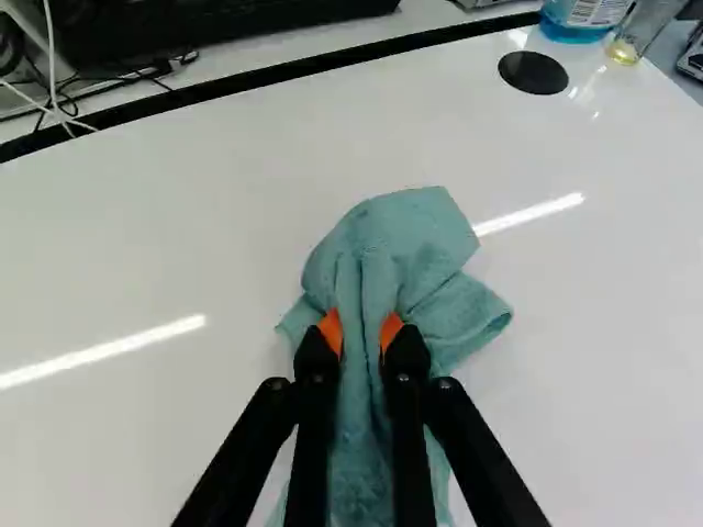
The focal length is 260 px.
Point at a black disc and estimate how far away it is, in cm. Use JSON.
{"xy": [531, 71], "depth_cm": 33.4}
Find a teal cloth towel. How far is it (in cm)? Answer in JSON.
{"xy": [393, 255], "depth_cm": 15.8}
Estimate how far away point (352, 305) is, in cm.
14.1
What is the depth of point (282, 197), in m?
0.261
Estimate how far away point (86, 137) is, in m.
0.291
